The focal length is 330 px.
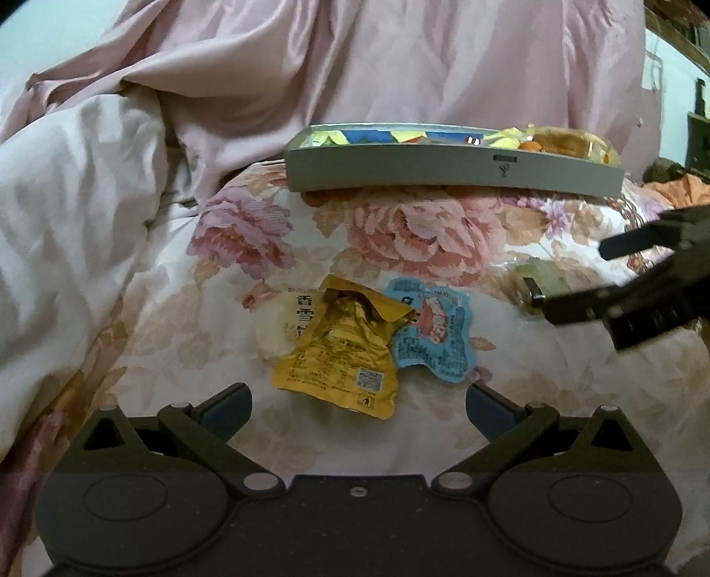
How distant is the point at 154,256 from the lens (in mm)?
284

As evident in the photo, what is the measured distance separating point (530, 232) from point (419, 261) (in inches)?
4.84

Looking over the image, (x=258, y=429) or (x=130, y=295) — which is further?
(x=130, y=295)

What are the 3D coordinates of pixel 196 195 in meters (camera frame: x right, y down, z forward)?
(-0.197, -0.134, 0.353)

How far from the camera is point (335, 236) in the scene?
0.938 feet

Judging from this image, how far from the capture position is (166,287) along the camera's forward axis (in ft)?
0.88

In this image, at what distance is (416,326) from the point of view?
20.3 cm

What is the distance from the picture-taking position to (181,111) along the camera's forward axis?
0.954 feet

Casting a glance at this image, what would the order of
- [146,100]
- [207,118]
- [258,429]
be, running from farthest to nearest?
[207,118]
[146,100]
[258,429]

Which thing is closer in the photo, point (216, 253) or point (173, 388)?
point (173, 388)

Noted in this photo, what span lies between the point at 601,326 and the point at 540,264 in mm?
73

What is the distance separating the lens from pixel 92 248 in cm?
18.2

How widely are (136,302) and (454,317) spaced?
0.25m

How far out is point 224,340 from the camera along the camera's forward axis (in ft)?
0.69

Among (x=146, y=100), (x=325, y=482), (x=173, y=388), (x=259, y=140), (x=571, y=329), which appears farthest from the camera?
(x=259, y=140)

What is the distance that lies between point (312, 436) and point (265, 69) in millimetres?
393

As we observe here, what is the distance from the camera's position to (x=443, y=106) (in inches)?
19.32

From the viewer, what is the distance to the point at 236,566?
0.122 ft

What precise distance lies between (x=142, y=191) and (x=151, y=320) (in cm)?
12.9

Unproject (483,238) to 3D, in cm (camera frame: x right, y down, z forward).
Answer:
(11.5, -6.3, 28.7)

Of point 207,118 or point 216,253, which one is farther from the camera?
point 207,118

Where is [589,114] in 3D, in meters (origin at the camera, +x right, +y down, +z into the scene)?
(0.507, -0.422, 0.505)

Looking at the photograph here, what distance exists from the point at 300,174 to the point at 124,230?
0.518 feet
